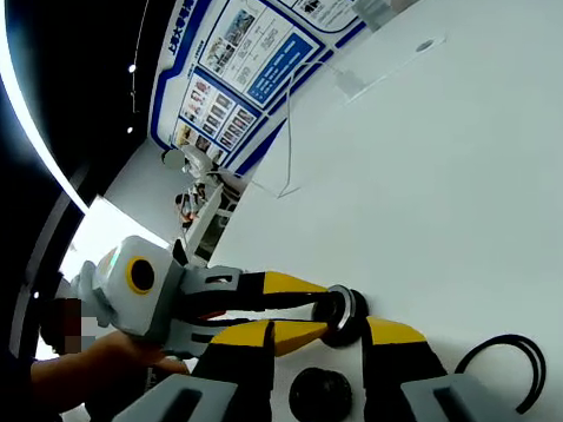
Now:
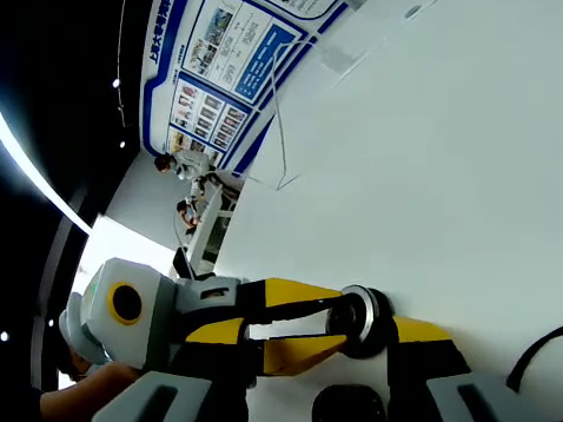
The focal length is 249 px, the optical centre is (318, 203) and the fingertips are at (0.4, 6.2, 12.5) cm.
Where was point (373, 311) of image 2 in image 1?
[350, 307]
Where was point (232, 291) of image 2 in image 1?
[235, 279]
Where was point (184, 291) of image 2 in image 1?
[191, 275]
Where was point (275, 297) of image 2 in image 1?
[271, 287]
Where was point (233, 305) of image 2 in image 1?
[235, 291]
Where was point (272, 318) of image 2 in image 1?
[266, 307]
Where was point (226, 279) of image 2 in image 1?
[230, 269]
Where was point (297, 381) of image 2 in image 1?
[281, 361]
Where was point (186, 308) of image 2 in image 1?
[190, 289]
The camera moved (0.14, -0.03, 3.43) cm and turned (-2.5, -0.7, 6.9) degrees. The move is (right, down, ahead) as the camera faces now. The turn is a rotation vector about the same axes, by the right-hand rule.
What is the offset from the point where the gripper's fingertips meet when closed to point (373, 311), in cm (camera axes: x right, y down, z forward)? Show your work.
Match in image 1: (350, 307)
Lens distortion: too large to triangulate
Estimated depth: about 12.0 cm
Right of the camera: about 2.9 cm
Down from the camera: about 5.7 cm
From the fingertips = (right, down, depth) - fingertips = (2.9, 5.7, 12.0) - (0.4, 6.2, 12.5) = (2.5, -0.5, -0.5) cm
Is that point where the fingertips would close? maybe
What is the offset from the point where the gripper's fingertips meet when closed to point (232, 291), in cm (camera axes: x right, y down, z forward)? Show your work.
Match in image 1: (235, 279)
Lens distortion: too large to triangulate
Estimated depth: about 15.1 cm
Right of the camera: about -5.7 cm
Down from the camera: about 5.8 cm
From the fingertips = (right, down, depth) - fingertips = (-5.7, 5.8, 15.1) - (0.4, 6.2, 12.5) = (-6.1, -0.4, 2.6) cm
Is that point where the fingertips would close? no
